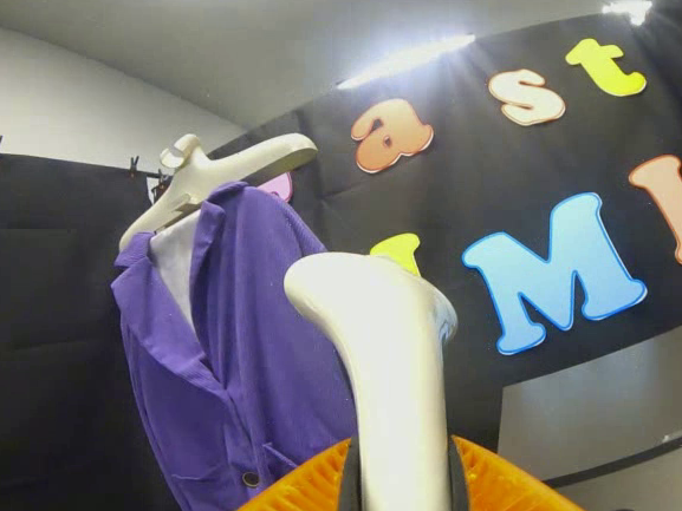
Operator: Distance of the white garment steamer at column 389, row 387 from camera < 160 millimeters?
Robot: Yes
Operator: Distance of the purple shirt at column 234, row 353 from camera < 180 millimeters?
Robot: No
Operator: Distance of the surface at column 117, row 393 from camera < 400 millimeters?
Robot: No
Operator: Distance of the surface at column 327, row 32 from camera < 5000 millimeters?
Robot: Yes
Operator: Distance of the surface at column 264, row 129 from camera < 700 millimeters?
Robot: No
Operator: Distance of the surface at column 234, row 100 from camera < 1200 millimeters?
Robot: No
